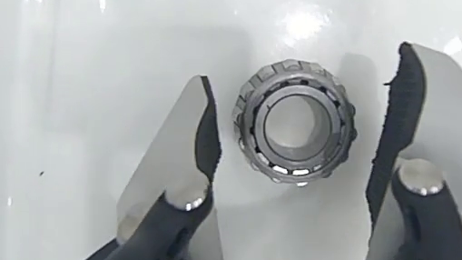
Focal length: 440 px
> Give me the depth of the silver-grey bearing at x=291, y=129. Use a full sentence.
The camera is separated from the silver-grey bearing at x=291, y=129 by 13.9 centimetres.
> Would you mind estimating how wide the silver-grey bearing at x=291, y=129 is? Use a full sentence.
In reality, the silver-grey bearing at x=291, y=129 is 3.9 centimetres wide.
